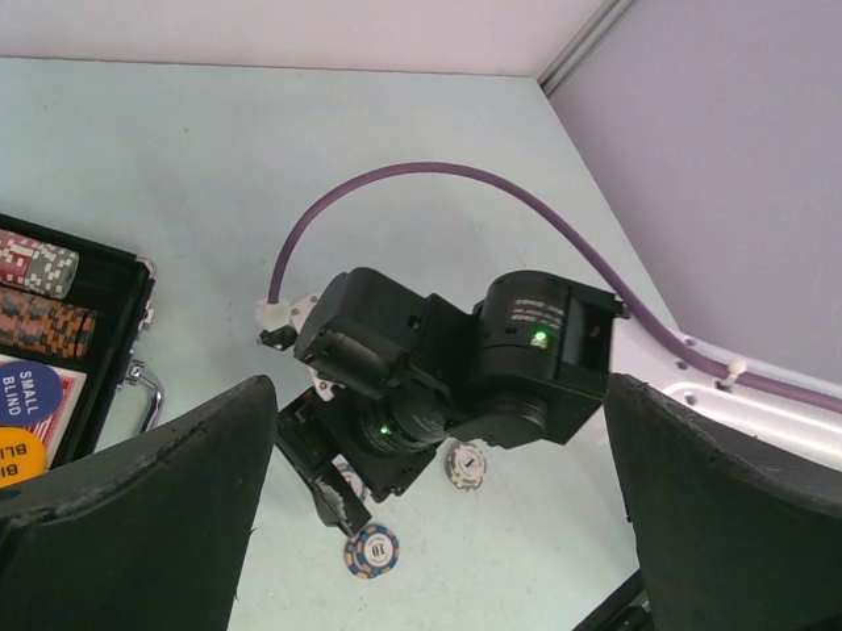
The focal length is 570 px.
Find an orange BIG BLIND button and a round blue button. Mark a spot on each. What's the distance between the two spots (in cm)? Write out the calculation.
Orange BIG BLIND button: pixel (1, 456), depth: about 36.9 cm
Round blue button: pixel (21, 384), depth: about 39.1 cm
Offset in the image plane: about 4.5 cm
Depth offset = 39.1 - 36.9 = 2.2 cm
Straight-line distance = sqrt(offset in the image plane^2 + depth offset^2) = sqrt(4.5^2 + 2.2^2) = 5.0 cm
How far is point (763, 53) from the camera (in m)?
0.735
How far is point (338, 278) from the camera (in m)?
0.313
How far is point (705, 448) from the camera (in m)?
0.093
